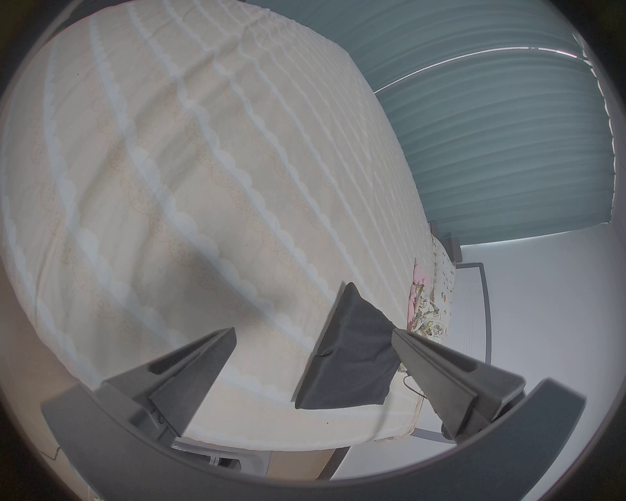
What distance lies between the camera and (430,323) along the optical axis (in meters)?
0.498

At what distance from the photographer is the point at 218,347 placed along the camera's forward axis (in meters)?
0.075

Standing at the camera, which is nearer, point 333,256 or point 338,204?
point 333,256

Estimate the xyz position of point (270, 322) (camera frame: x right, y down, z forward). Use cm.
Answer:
(-4.5, 7.7, 17.1)

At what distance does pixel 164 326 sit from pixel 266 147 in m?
0.216

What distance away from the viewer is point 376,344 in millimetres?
288

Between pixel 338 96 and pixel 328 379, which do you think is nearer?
pixel 328 379

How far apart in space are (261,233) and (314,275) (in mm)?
91

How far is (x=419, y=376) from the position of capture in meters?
0.062

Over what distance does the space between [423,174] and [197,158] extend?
1685 mm

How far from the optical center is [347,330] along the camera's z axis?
234 millimetres

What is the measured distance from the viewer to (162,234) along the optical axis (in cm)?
10.6

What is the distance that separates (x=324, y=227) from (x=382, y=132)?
2.272 feet

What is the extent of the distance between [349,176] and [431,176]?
4.685 ft

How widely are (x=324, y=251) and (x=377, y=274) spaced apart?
188 mm

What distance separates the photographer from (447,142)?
96.8 cm

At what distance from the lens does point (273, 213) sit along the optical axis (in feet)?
0.621

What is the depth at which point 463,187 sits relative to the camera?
3.727 feet

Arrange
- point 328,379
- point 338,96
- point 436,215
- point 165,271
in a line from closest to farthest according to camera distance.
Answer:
1. point 165,271
2. point 328,379
3. point 338,96
4. point 436,215

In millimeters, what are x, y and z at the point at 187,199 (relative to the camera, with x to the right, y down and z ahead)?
(-108, -44, 123)

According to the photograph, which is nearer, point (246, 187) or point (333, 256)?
point (246, 187)

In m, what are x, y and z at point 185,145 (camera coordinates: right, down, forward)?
(-0.119, -0.099, 0.119)

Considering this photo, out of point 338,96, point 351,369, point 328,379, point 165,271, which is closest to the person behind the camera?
point 165,271
